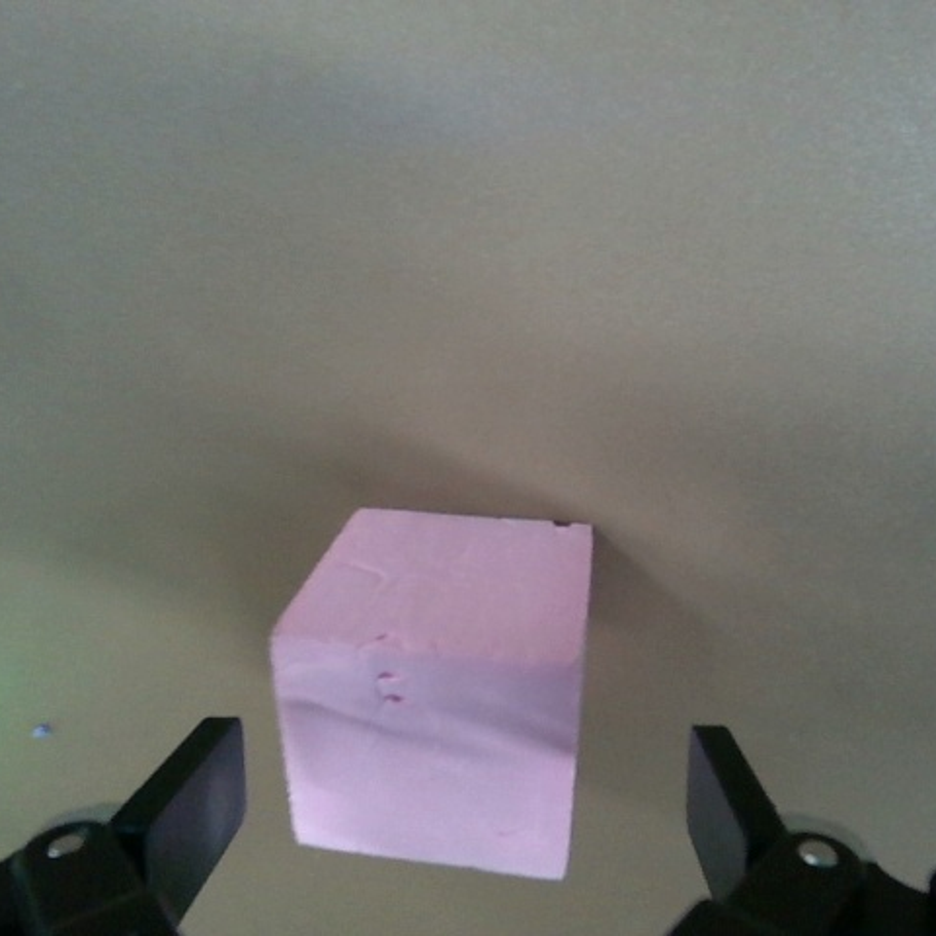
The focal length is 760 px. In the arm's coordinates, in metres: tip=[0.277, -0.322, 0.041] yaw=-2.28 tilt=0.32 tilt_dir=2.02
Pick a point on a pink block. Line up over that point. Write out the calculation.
Pink block: at (437, 687)
Where the gripper would land: (467, 762)
Gap right in the image ~ -0.002 m
Gap up in the image ~ 0.027 m
Image right, in the arm's axes = (cos(yaw), sin(yaw)) = (cos(-2.28), sin(-2.28)) = (-0.651, -0.759)
Image up, in the arm's axes = (-sin(yaw), cos(yaw)) = (0.759, -0.651)
Move = gap right * image right + gap up * image up = -0.002 * (-0.651, -0.759) + 0.027 * (0.759, -0.651) = (0.022, -0.016) m
Target = tip + move = (0.277, -0.322) + (0.022, -0.016) = (0.299, -0.338) m
Length of the move = sqrt(0.022**2 + (-0.016)**2) = 0.027 m
Lined up to begin with (within 0.02 m)? 0.027 >= 0.02, so no
